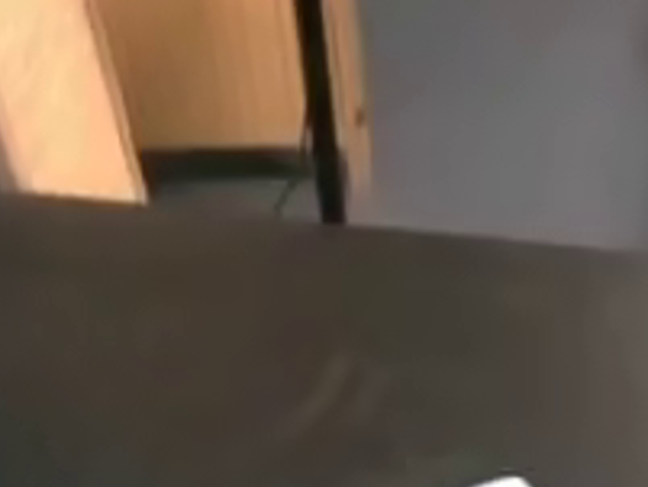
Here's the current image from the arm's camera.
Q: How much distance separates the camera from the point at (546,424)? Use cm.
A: 34.4 cm
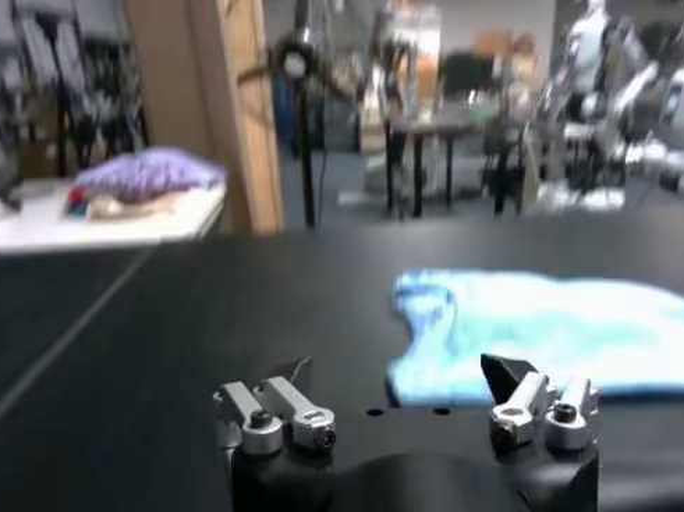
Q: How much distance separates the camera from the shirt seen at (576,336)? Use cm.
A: 39.3 cm
